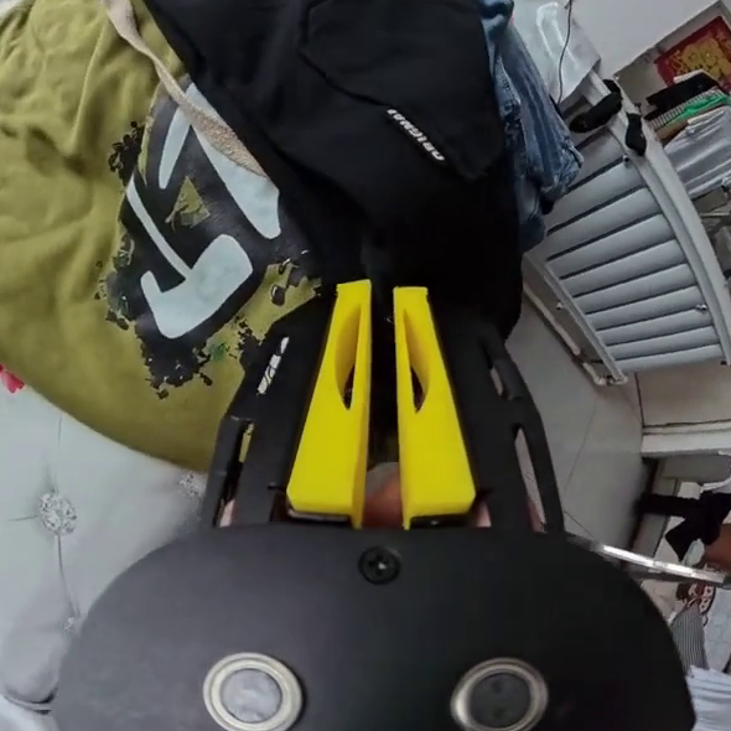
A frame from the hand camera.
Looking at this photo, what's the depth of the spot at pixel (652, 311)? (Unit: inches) Somewhere near 35.1 inches.
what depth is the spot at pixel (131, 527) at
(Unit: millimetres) It's roughly 229 millimetres from the lens.
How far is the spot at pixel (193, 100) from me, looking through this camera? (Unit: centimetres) That's 16.1 centimetres.
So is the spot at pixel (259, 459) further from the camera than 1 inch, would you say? Yep
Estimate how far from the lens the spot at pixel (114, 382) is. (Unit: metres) It's 0.220 metres away.
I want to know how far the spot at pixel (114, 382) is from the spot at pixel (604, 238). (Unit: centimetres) Roughly 111.6 centimetres in a straight line.
